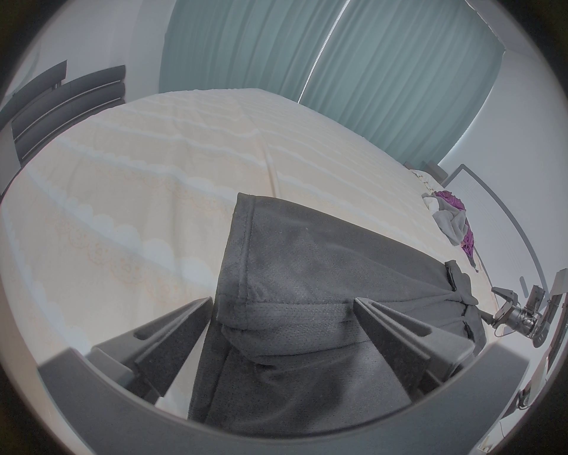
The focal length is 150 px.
> Pixel <376, 203> — depth (centimetres)? A rough figure will do.
26
> What's the depth of pixel <184, 229> in this frame (centimetres)? A rough figure will do.
10
> What distance is pixel <158, 228> from the camera at (centimetres)? A rough figure will do.
9
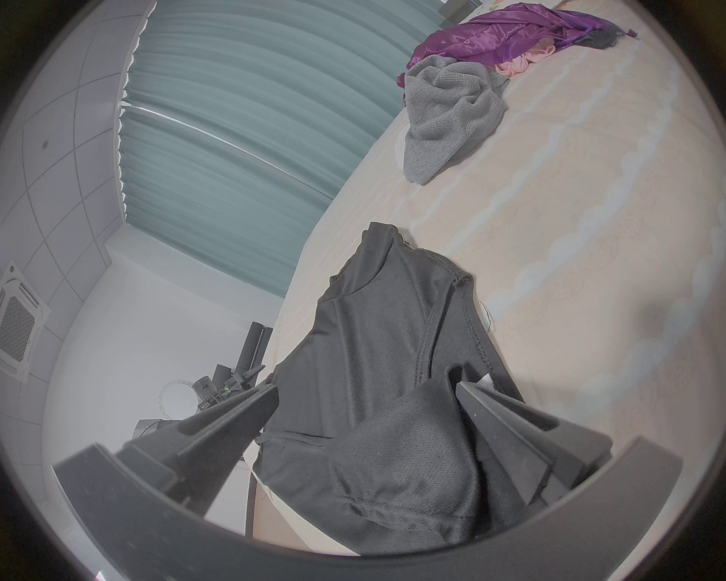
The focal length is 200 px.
> Pixel <241, 362> — depth (centimetres)? A rough figure will do.
195
> What's the depth of pixel <432, 312> in this frame (centimetres)? A rough figure will do.
16
> What distance is pixel <522, 149> from the camera at (centimetres)? A rough figure will do.
13
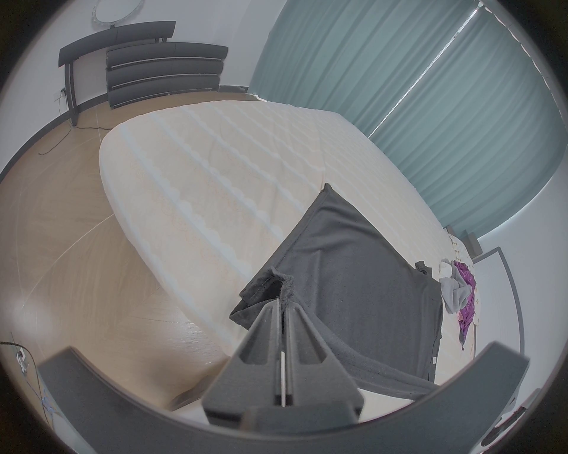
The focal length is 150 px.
> Pixel <327, 123> — depth (centimetres)? A rough figure will do.
71
> What's the depth of pixel <376, 276> in this frame (centimetres)? A rough figure will do.
27
> What distance is pixel <162, 240> from the camera at (centimetres)? A rough figure will do.
16
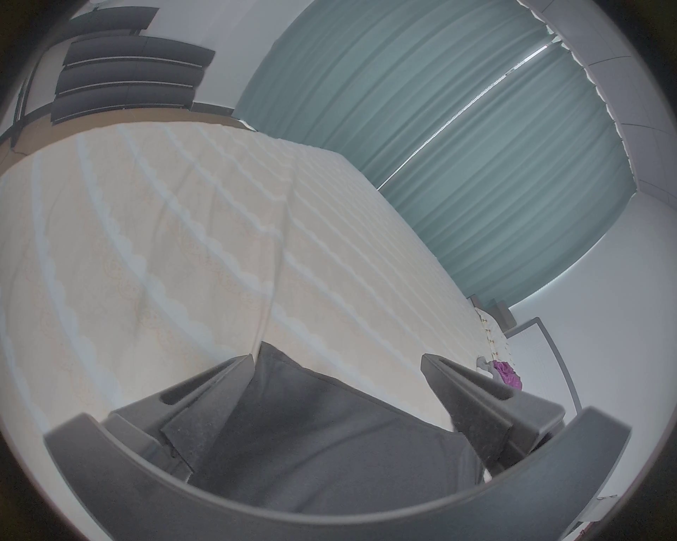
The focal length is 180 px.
> Pixel <343, 159> — depth (centimetres)? A rough figure will do.
102
> What's the depth of pixel <431, 318> in this frame (centimetres)? A rough figure will do.
45
> What distance is pixel <422, 258> from the camera at (centimetres)? A rough figure will do.
80
